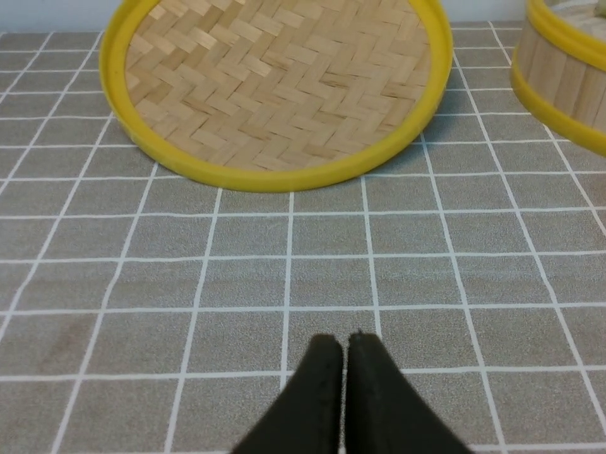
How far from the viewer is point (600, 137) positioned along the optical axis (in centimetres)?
38.6

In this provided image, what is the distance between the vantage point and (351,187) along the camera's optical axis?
37.3cm

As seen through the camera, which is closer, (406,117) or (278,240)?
(278,240)

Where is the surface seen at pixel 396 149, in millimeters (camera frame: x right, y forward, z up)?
(63, 382, 53)

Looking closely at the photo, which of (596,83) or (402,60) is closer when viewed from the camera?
(596,83)

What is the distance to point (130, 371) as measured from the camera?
27.1 centimetres

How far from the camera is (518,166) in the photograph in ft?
1.26

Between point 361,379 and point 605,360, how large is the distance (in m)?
0.22

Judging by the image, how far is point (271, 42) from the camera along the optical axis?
1.506ft

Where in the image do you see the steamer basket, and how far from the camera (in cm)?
(602, 94), 37.4 cm

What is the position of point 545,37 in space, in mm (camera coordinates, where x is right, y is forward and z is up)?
(173, 402, 136)

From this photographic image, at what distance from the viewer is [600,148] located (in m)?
0.39

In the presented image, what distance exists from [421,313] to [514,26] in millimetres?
394

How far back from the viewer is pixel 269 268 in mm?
319

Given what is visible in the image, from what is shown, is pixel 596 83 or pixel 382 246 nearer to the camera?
pixel 382 246

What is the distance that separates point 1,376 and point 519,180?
1.040ft

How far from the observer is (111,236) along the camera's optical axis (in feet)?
1.13

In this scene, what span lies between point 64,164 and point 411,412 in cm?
37.1
